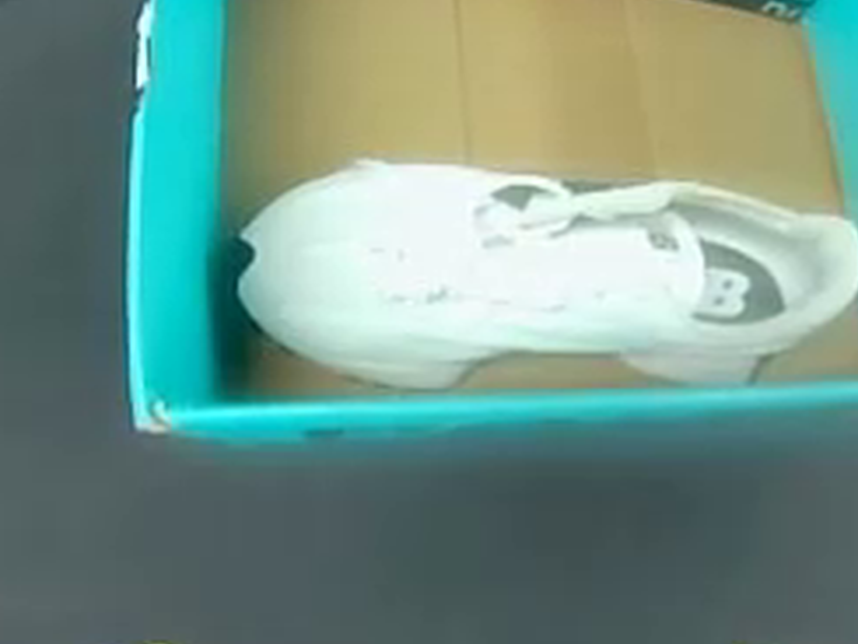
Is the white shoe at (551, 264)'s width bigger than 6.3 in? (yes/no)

No.

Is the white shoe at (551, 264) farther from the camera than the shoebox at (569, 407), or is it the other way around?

The white shoe.

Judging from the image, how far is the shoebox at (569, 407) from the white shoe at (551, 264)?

8.9 cm.

